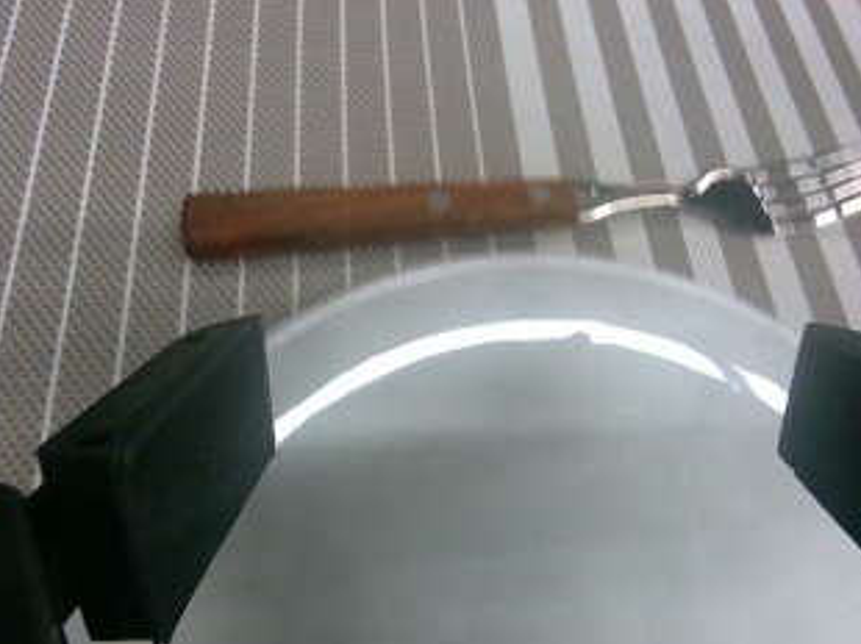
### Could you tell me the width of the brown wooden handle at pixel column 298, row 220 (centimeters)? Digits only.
1.3

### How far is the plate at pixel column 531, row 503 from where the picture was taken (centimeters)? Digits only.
13.3

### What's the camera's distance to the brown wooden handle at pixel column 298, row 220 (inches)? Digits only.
5.7

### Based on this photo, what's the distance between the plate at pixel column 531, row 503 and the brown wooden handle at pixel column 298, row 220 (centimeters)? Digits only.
8.5

